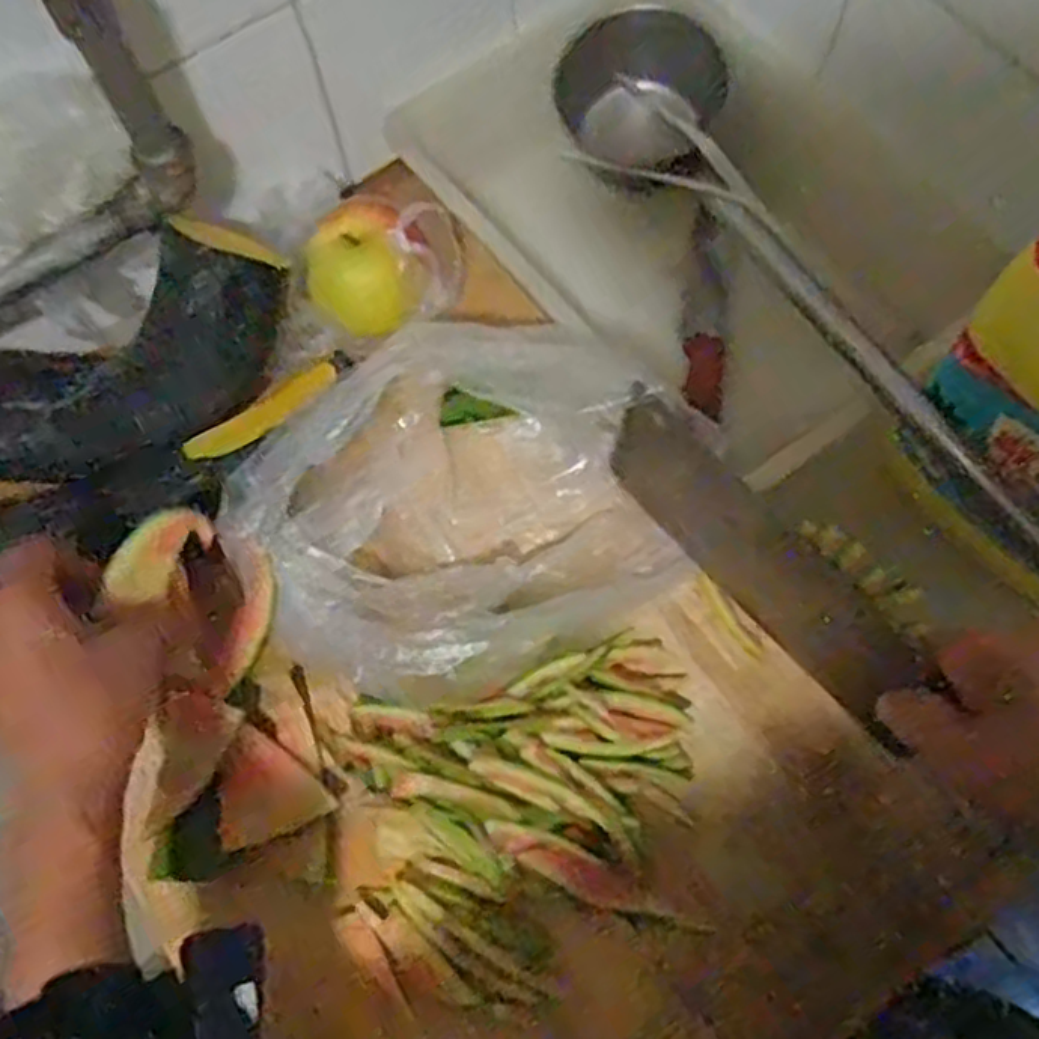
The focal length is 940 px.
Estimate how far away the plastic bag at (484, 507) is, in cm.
49.8
